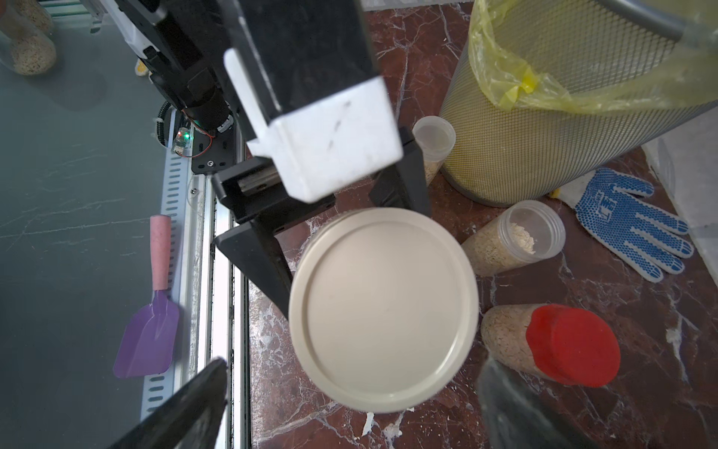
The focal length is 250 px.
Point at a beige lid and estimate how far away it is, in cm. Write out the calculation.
Pixel: (385, 300)
Edge pixels: (383, 208), (383, 412)
Span in the image = 412 - 208 = 204 px
True span: about 8.2 cm
Depth = focal length * true span / span in the image = 250 * 8.2 / 204 = 10.0 cm
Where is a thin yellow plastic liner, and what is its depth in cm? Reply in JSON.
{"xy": [519, 89], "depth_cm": 23.2}
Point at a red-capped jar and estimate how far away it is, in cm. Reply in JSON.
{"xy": [554, 342], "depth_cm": 23.8}
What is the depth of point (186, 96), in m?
0.35
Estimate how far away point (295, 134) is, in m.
0.06
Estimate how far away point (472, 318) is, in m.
0.11
